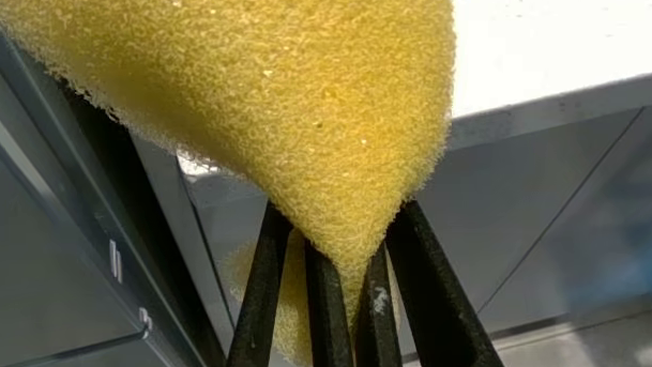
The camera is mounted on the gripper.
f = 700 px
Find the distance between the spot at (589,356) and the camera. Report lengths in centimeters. 124.5 cm.
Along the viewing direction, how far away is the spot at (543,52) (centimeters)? 41.4 cm.
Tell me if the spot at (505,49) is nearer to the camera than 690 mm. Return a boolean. True
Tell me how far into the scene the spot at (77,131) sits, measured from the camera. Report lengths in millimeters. 329 mm.
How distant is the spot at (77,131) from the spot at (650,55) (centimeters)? 32.3 cm.
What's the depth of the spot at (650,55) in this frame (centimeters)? 41.5 cm.
